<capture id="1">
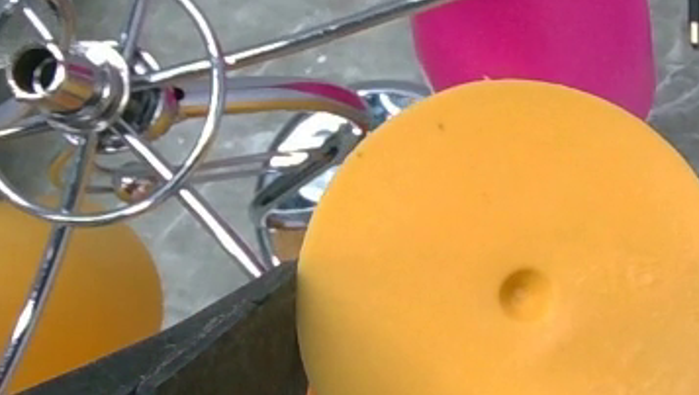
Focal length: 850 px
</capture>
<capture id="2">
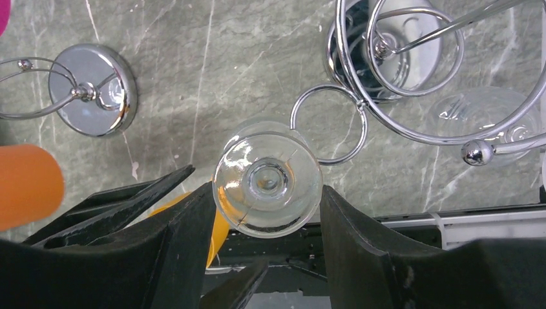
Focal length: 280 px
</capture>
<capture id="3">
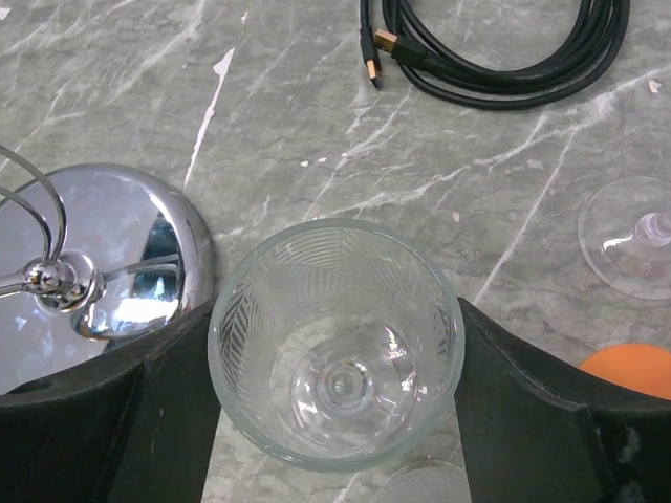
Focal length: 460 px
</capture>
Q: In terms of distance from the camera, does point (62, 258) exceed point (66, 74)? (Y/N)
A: N
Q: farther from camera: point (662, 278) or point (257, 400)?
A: point (662, 278)
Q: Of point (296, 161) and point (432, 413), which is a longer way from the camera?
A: point (296, 161)
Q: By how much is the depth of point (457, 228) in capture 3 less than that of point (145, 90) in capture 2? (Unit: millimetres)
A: 194 mm
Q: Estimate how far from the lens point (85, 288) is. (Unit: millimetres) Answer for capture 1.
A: approximately 302 mm
